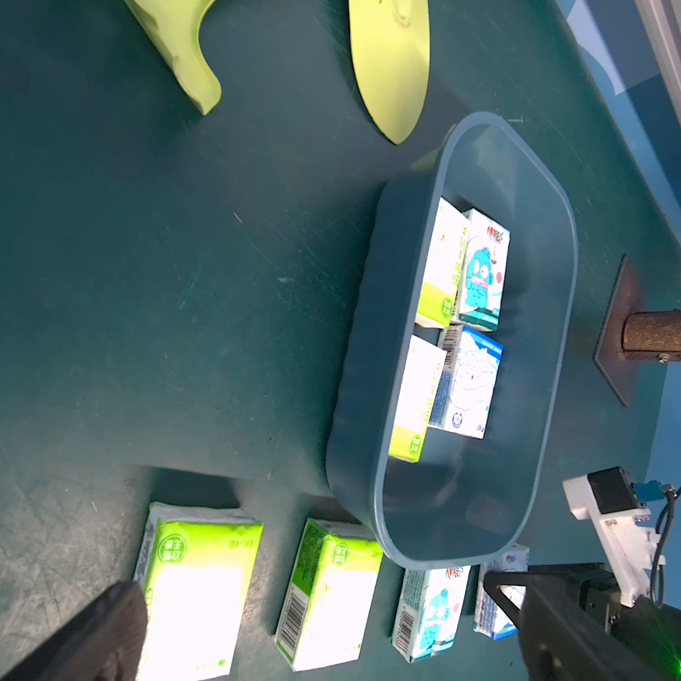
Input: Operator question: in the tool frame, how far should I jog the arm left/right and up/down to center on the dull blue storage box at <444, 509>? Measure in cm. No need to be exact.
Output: Right by 8 cm and down by 14 cm
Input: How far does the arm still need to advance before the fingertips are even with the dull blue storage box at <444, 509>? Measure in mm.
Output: ~149 mm
